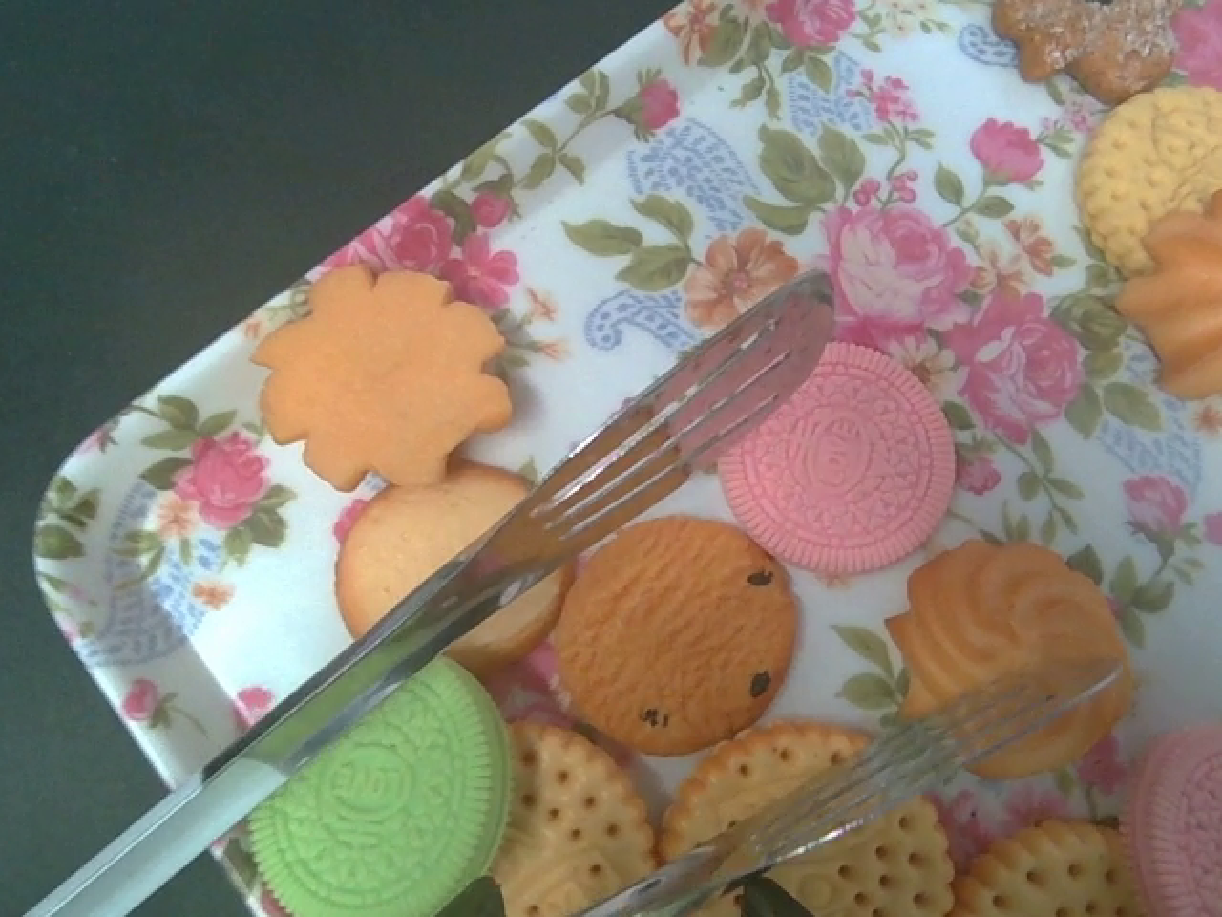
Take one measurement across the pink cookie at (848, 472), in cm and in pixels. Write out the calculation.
Physical size ≈ 4.3 cm
Edge pixels: (772, 553), (927, 390)
Size in the image = √((927 - 772)² + (553 - 390)²) = 225 px
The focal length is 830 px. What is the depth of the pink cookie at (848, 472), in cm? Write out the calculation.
Distance from the camera = focal length · physical size / size in the image = 830 · 4.3 / 225 = 15.9 cm
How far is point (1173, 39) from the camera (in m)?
0.173
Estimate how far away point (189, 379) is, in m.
0.149
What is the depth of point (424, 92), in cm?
18.2
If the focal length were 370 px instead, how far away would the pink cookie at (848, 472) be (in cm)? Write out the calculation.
Distance from the camera = focal length · physical size / size in the image = 370 · 4.3 / 225 = 7.1 cm
